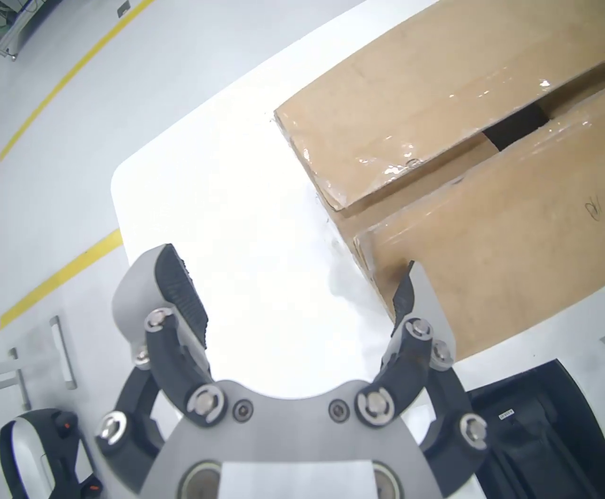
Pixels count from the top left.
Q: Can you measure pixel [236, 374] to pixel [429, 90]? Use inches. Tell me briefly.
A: The straight-line distance between pixel [236, 374] and pixel [429, 90] is 16.8 in.
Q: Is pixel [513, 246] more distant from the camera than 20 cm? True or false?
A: false
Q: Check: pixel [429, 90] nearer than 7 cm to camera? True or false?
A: false
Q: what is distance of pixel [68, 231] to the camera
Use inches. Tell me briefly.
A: Pixel [68, 231] is at a depth of 54.4 in.
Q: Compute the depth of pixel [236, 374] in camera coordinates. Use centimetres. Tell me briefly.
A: The estimated depth of pixel [236, 374] from the camera is 36.7 cm.
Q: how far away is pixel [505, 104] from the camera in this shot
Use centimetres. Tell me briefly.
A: Pixel [505, 104] appears at a camera distance of 13.4 cm.
